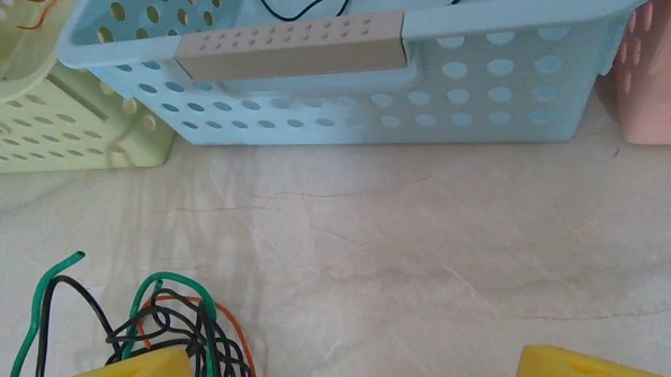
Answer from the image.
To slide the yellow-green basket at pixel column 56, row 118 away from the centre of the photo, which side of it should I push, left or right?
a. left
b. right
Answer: b
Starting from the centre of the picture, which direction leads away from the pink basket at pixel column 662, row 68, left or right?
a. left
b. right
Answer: a
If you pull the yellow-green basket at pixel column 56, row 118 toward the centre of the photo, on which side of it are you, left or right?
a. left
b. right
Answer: b
